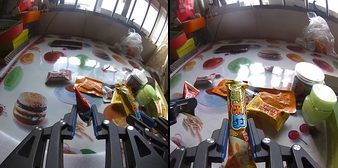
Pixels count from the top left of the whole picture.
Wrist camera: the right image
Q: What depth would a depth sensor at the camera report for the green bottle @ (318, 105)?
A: It's roughly 128 millimetres from the lens.
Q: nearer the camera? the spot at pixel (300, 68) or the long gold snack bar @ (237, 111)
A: The nearer one is the long gold snack bar @ (237, 111).
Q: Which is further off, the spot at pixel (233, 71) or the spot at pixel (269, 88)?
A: That would be the spot at pixel (233, 71).
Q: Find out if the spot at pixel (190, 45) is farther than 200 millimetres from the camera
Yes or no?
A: yes
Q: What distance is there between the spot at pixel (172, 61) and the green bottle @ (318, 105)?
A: Roughly 632 millimetres in a straight line.
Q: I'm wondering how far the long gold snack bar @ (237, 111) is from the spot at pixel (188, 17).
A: About 699 millimetres apart.
